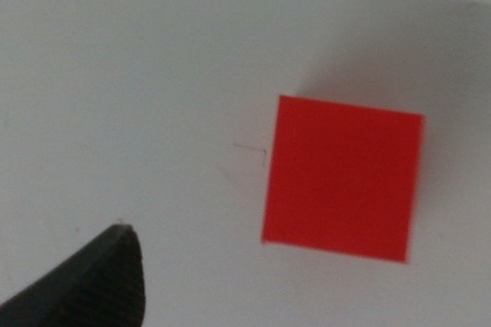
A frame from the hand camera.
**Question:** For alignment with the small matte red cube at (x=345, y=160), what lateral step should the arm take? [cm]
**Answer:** Right: 1.3 centimeters.

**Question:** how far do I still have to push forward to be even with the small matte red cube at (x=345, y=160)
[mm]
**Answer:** 86 millimeters.

